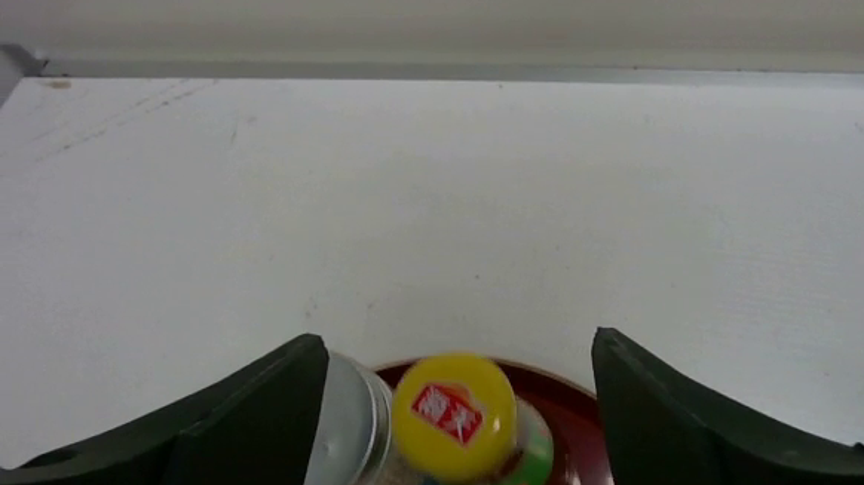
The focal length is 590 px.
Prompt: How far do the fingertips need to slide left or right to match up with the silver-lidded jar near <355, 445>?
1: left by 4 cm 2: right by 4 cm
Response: 1: left by 4 cm

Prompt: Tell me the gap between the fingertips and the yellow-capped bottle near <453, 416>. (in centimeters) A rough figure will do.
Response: 2 cm.

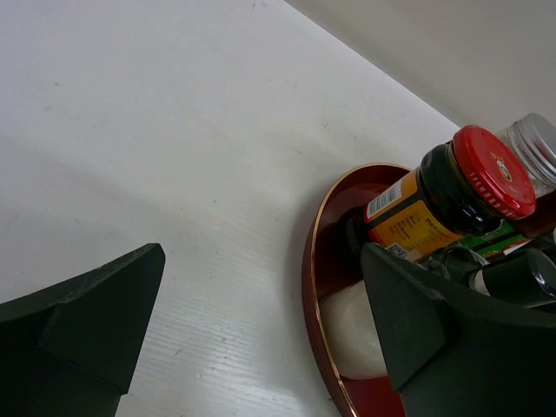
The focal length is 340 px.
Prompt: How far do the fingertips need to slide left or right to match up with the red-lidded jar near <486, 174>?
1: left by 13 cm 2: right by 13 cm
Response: 2: right by 13 cm

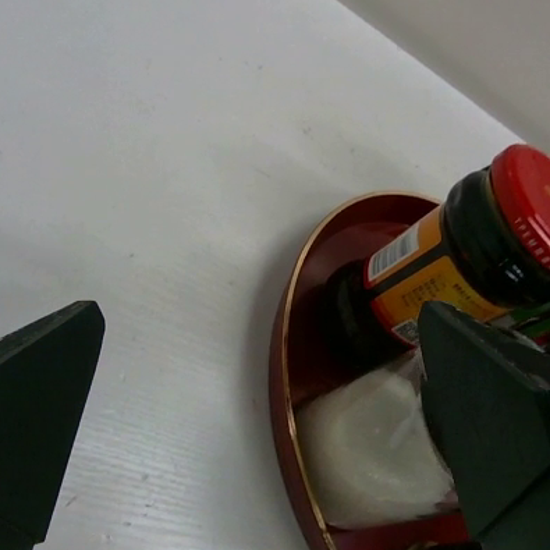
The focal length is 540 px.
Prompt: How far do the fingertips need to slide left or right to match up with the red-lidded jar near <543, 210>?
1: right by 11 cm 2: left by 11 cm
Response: 1: right by 11 cm

